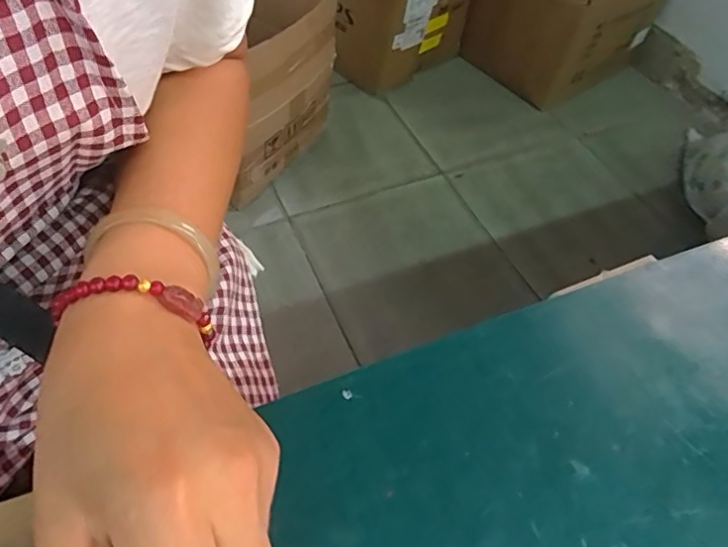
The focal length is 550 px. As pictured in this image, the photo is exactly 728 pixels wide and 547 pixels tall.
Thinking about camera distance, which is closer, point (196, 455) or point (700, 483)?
point (196, 455)

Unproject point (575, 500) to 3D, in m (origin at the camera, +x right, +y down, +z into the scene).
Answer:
(0.085, 0.092, 0.256)

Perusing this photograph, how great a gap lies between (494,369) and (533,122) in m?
1.36

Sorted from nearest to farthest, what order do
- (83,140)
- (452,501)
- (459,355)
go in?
(83,140) → (452,501) → (459,355)

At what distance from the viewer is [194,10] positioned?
0.26 metres

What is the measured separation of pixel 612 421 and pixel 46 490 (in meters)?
0.23

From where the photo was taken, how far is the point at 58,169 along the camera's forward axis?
229mm

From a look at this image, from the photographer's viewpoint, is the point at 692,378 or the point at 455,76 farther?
the point at 455,76

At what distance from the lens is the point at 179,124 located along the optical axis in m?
0.29

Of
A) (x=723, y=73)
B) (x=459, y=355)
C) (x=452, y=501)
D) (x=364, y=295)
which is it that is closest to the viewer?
(x=452, y=501)

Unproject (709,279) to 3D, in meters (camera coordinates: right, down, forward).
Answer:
(0.184, 0.000, 0.329)

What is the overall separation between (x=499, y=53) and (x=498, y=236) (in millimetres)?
534

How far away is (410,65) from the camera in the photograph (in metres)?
1.37

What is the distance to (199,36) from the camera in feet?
0.89

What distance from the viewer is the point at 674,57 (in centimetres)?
148.9

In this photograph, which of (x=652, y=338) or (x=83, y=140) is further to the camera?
(x=652, y=338)

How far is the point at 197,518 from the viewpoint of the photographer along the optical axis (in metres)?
0.15

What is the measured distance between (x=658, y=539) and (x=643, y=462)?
0.03m

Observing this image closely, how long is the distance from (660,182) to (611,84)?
380 millimetres

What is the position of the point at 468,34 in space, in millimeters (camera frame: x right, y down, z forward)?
(273, -649, 1467)

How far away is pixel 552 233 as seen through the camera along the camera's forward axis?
1.21 metres

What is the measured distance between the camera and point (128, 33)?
215mm

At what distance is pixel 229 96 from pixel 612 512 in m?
0.28
